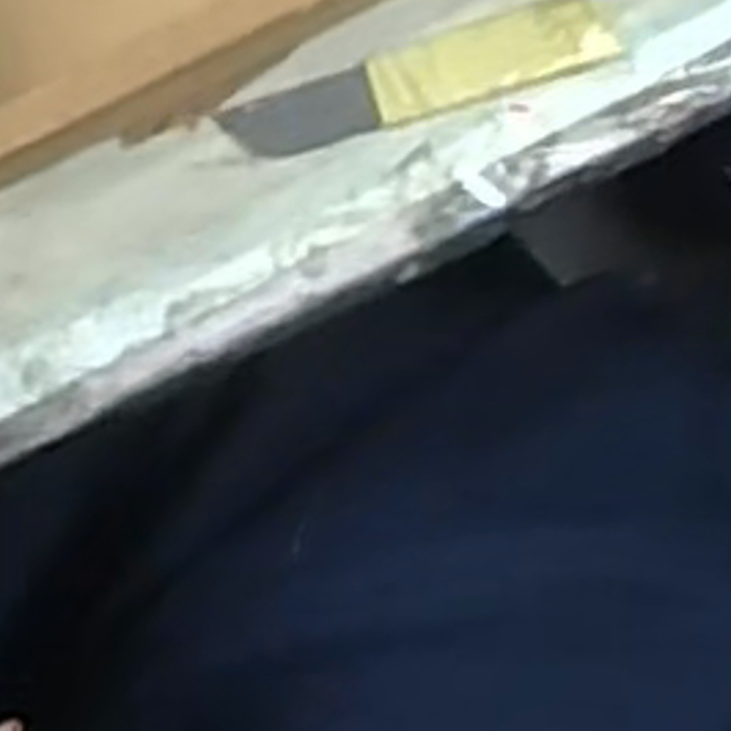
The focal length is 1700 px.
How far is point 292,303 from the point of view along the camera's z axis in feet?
1.45

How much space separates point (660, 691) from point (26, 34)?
21.9cm

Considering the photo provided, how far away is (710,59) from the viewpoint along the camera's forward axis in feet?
1.51

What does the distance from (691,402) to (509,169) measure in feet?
0.54

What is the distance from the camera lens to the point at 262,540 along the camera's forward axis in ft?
1.72

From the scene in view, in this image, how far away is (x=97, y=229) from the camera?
43.2 cm

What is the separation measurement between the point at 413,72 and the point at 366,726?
16.5 centimetres

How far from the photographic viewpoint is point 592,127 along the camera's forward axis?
45.7 centimetres

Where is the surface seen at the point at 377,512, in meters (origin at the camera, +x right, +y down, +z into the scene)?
(0.004, 0.045, 0.530)

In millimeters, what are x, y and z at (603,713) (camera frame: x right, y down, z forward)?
(49, 72, 361)

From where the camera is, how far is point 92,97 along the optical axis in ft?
1.25

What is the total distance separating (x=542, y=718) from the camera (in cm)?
37.3

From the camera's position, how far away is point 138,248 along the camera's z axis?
43.4 cm

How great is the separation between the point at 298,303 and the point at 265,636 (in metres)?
0.10

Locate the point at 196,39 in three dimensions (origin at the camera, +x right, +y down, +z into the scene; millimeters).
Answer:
(-39, -75, 386)

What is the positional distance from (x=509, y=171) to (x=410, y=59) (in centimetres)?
4.1

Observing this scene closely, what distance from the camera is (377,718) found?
410 millimetres
